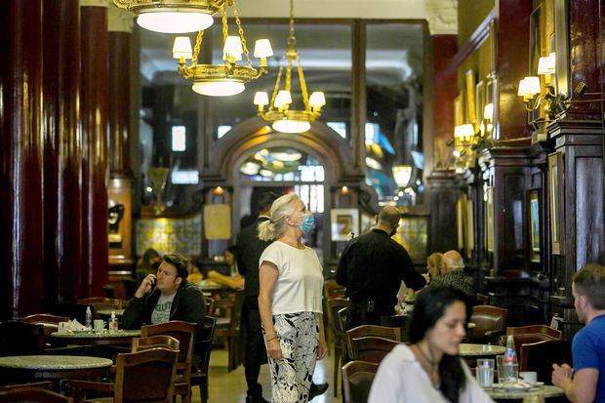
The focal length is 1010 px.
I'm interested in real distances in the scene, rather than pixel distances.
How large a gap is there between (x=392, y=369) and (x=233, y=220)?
13997 millimetres

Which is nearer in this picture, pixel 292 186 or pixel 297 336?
pixel 297 336

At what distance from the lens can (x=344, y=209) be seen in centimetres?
1725

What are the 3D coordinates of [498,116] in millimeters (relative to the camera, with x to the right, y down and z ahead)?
(2401, -1042, 12406)

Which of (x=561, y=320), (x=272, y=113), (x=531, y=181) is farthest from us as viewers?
(x=272, y=113)

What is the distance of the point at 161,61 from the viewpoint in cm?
1777

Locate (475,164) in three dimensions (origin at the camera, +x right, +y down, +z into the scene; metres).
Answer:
(2.36, -0.51, 13.80)

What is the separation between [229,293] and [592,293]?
402 inches

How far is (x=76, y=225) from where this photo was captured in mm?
12672

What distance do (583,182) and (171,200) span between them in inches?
391

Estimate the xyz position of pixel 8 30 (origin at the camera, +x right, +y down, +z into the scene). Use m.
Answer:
(-2.57, -1.49, 8.84)

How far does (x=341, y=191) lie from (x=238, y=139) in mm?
1978

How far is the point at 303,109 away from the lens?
1742 cm

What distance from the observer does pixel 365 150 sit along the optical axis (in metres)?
17.5

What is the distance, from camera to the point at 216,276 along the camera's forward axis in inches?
582

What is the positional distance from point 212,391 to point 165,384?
462cm

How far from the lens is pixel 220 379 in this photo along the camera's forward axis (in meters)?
11.2

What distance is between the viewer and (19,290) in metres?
8.70

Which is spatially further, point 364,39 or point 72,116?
point 364,39

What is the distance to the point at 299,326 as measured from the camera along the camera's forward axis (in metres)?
5.83

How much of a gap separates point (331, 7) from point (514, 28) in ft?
19.5

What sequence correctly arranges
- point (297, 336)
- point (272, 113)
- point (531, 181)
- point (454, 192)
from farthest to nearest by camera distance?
1. point (454, 192)
2. point (272, 113)
3. point (531, 181)
4. point (297, 336)

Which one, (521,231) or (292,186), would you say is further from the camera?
(292,186)
